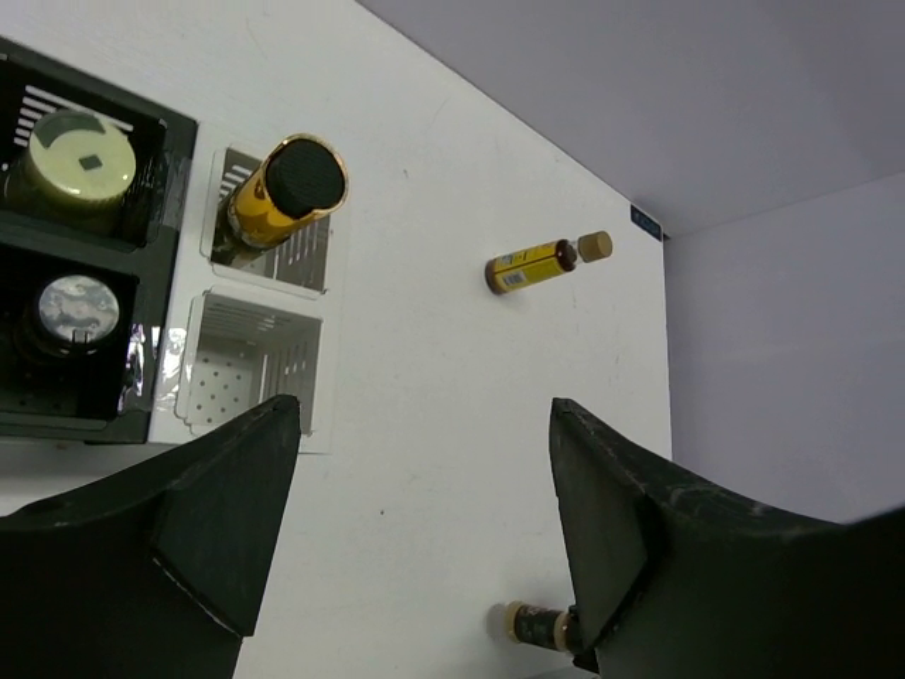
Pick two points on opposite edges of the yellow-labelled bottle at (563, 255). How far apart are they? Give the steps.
Physical span ≈ 15.3 cm
Edges: (487, 279), (612, 241)
Apparent span = √((612 − 487)² + (279 − 241)²) = 131 px
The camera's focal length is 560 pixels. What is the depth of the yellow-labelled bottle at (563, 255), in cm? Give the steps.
Distance from the camera = focal length × physical span / apparent span = 560 × 15.3 / 131 = 65.4 cm
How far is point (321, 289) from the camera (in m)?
0.362
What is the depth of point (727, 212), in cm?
96.3
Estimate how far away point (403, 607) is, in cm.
52.0
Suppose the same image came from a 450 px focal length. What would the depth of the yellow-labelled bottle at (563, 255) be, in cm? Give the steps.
Distance from the camera = focal length × physical span / apparent span = 450 × 15.3 / 131 = 52.6 cm
